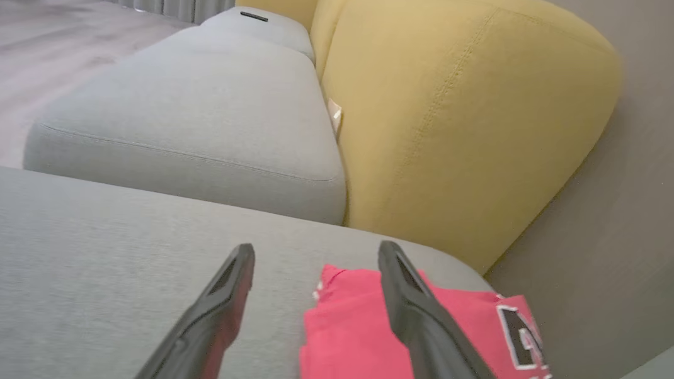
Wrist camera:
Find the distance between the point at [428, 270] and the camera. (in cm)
39 centimetres.

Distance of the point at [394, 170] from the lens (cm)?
52 centimetres.

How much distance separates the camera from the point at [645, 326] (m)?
0.46 metres.

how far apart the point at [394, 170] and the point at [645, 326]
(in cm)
45 centimetres.

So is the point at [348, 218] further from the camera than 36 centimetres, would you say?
Yes.

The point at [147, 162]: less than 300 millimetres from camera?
No.

